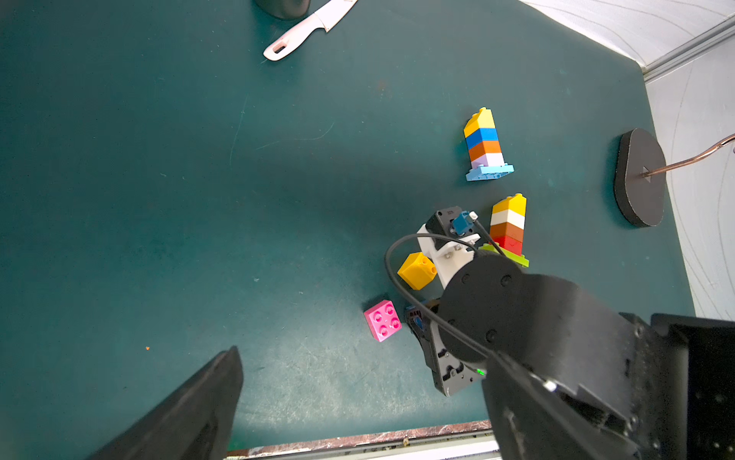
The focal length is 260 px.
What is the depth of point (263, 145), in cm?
30.2
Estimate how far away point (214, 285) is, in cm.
26.2
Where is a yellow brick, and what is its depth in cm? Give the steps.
Pixel: (417, 272)
Edge pixels: (406, 259), (429, 282)
Span in the image = √((429 - 406)² + (282 - 259)²) = 33 px
True span ≈ 3.7 cm
Distance = focal length · true span / span in the image = 260 · 3.7 / 33 = 29.2 cm
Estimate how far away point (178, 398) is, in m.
0.070
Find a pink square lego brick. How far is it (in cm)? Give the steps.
Pixel: (384, 323)
Edge pixels: (376, 305), (390, 335)
Span in the image = √((390 - 376)² + (335 - 305)²) = 33 px
True span ≈ 3.7 cm
Distance = focal length · true span / span in the image = 260 · 3.7 / 33 = 29.2 cm
